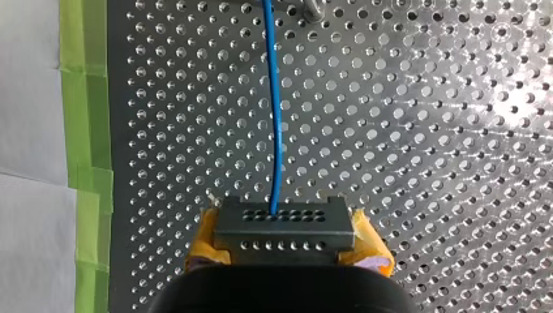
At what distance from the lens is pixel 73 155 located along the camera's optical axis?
405mm

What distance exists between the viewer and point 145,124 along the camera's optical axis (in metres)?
0.384

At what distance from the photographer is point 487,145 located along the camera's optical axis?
0.335 m

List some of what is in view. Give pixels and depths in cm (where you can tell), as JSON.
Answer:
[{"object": "thin blue cable", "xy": [277, 123]}, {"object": "dark grey rectangular connector", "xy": [284, 226]}, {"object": "perforated metal worktop", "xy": [424, 131], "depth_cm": 34.1}]

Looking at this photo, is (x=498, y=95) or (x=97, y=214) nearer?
(x=498, y=95)

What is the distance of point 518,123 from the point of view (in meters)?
0.327

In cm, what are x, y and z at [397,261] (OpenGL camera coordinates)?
(11.1, -8.8, -36.9)

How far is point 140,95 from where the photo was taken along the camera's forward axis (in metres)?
0.379

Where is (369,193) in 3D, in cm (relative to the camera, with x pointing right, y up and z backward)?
(8.4, -2.4, -36.0)

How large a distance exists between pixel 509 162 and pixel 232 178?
0.245 metres

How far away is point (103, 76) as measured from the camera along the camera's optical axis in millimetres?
381

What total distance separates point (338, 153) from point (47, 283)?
362 mm

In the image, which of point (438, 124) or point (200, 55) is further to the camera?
point (200, 55)

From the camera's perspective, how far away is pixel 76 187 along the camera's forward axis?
0.412 meters

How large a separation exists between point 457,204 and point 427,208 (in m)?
0.025

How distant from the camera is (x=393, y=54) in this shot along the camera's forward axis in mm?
333

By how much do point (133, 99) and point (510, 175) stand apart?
348mm

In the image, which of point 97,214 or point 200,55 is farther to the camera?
point 97,214
